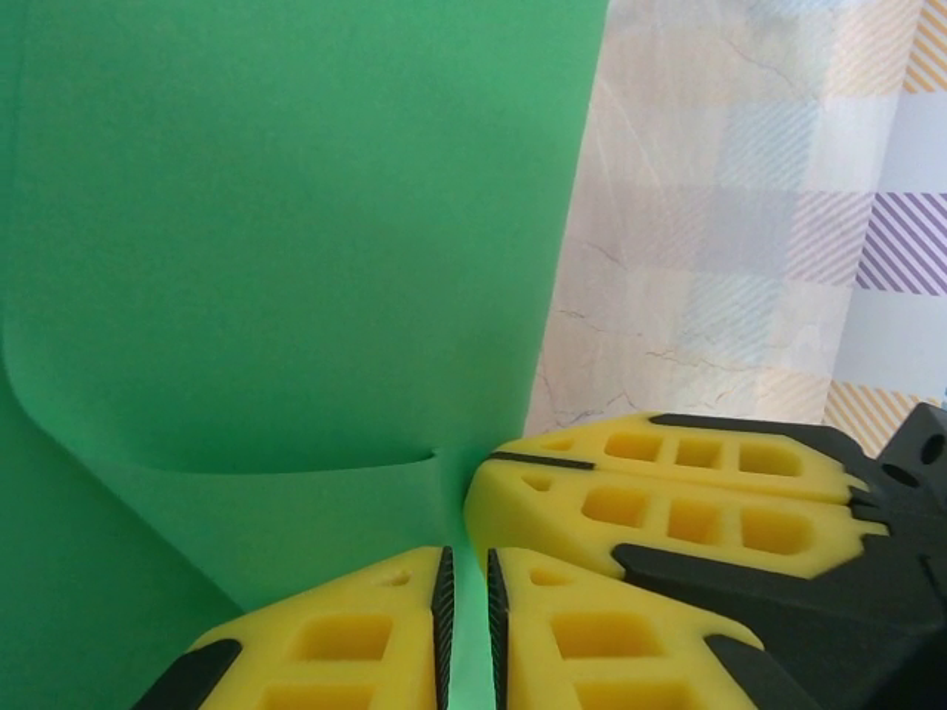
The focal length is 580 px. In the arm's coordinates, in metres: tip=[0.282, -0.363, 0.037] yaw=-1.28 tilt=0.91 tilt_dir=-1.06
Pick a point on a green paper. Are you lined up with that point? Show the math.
Green paper: at (298, 222)
Going straight down, the gripper lands at: (407, 545)
Offset right in the image ≈ -0.014 m
Offset up in the image ≈ 0.055 m
Image right, in the arm's axes = (cos(yaw), sin(yaw)) = (cos(-1.28), sin(-1.28)) = (0.287, -0.958)
Image up, in the arm's axes = (-sin(yaw), cos(yaw)) = (0.958, 0.287)
Move = offset right · image right + offset up · image up = -0.014 · (0.287, -0.958) + 0.055 · (0.958, 0.287) = (0.049, 0.029) m
Goal = tip + move = (0.282, -0.363) + (0.049, 0.029) = (0.331, -0.334) m
Distance to move = √(0.049² + 0.029²) = 0.057 m
Lined up (within 0.02 m)? 0.057 ≥ 0.02, so no
